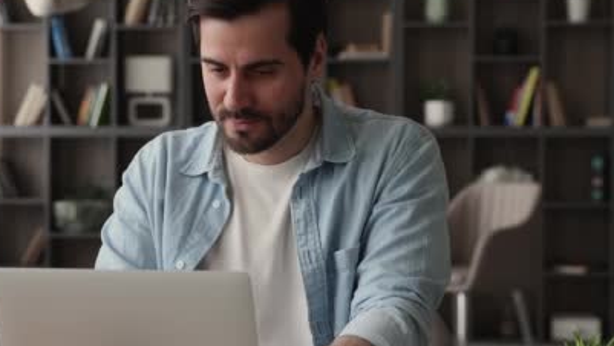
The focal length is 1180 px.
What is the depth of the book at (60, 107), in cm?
620.7
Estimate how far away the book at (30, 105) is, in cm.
621.9
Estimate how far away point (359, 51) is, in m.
5.996
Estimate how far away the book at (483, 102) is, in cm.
593.0
